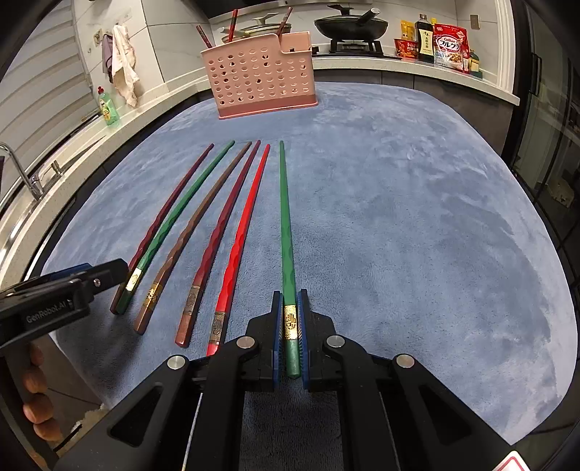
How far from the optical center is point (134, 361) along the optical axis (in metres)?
0.107

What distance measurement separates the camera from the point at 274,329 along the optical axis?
8.4 cm

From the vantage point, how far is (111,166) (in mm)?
387

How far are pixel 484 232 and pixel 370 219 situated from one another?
10.3 cm

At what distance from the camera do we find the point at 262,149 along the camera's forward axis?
24.5 centimetres

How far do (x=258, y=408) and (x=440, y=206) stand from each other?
0.628 ft

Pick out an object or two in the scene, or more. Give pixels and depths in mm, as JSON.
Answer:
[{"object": "pink perforated holder", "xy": [259, 78], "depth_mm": 295}]

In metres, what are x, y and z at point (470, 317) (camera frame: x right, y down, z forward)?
(0.108, 0.045, 0.098)

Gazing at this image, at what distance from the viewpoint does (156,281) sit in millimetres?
140

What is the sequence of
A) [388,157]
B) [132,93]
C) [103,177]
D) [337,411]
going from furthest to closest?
[132,93] > [103,177] > [388,157] > [337,411]

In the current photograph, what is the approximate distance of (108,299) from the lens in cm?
14.0

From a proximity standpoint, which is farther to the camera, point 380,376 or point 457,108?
point 457,108

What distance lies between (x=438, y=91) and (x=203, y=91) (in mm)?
870

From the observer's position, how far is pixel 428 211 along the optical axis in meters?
0.153

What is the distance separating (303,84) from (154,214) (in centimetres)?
30.5

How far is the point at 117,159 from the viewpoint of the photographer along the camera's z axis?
1.314 feet

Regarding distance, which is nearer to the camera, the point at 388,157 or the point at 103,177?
the point at 388,157

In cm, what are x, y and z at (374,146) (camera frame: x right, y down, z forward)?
(9.2, -10.8, 22.1)
